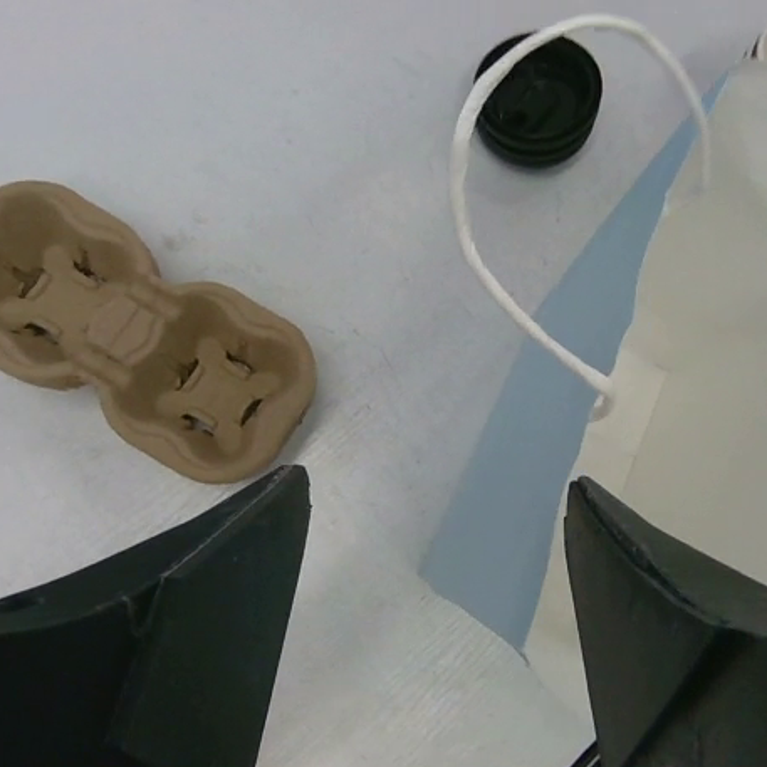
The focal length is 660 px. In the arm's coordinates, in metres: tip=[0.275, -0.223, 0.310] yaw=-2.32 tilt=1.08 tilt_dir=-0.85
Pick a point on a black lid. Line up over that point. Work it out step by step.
Black lid: pixel (536, 121)
Going straight down, the gripper lands at: (372, 518)
Offset right in the picture: about 0.104 m
Offset up in the picture: about 0.281 m
Picture right, in the arm's axes = (cos(yaw), sin(yaw)) = (cos(-2.32), sin(-2.32)) = (-0.681, -0.732)
Picture up, in the arm's axes = (-sin(yaw), cos(yaw)) = (0.732, -0.681)
Move = offset right * picture right + offset up * picture up = 0.104 * (-0.681, -0.732) + 0.281 * (0.732, -0.681) = (0.135, -0.267) m
Goal = tip + move = (0.275, -0.223) + (0.135, -0.267) = (0.410, -0.490) m
Length of the move = sqrt(0.135^2 + (-0.267)^2) = 0.299 m
Already lined up (within 0.02 m)? 0.299 >= 0.02, so no
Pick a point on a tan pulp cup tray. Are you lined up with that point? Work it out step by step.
Tan pulp cup tray: pixel (41, 284)
Going straight down, the gripper lands at: (372, 518)
Offset right in the picture: about -0.208 m
Offset up in the picture: about 0.136 m
Picture right, in the arm's axes = (cos(yaw), sin(yaw)) = (cos(-2.32), sin(-2.32)) = (-0.681, -0.732)
Picture up, in the arm's axes = (-sin(yaw), cos(yaw)) = (0.732, -0.681)
Move = offset right * picture right + offset up * picture up = -0.208 * (-0.681, -0.732) + 0.136 * (0.732, -0.681) = (0.241, 0.060) m
Goal = tip + move = (0.275, -0.223) + (0.241, 0.060) = (0.516, -0.163) m
Length of the move = sqrt(0.241^2 + 0.060^2) = 0.248 m
Lined up (within 0.02 m)? 0.248 >= 0.02, so no
